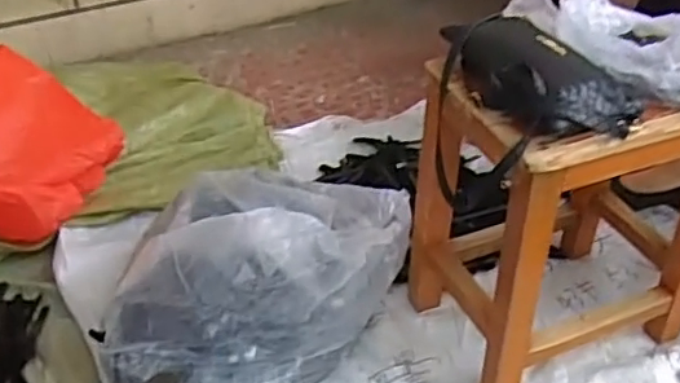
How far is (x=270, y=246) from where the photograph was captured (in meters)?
0.854

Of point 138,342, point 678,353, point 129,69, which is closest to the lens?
point 138,342

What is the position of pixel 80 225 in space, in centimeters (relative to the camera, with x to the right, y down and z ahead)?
(-40.2, 5.3, 116.0)

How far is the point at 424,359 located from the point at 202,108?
0.689 meters

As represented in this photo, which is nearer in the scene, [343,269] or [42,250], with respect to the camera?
[343,269]

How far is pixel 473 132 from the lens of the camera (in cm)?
77.9

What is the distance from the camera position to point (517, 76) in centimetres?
71.3

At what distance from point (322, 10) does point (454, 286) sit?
1.076 metres

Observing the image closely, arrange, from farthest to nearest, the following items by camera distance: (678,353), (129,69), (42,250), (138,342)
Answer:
(129,69) > (42,250) > (678,353) > (138,342)

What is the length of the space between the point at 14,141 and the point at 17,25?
48.5 cm

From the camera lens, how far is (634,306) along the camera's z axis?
954 mm

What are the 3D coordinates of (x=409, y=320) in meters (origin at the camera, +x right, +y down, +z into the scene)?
(0.097, 0.180, 1.026)

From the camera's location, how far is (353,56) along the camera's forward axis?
5.354 feet

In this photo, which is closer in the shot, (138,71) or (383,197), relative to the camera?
(383,197)

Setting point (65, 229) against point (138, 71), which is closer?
point (65, 229)

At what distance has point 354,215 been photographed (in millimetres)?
1038

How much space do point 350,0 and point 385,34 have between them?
7.55 inches

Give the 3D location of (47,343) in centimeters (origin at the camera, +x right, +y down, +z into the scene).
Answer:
(-38.8, 20.2, 98.9)

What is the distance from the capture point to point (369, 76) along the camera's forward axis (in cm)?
156.2

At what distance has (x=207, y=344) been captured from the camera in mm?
846

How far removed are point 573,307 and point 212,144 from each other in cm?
65.7

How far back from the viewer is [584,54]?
78.1cm

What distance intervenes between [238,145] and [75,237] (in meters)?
0.315
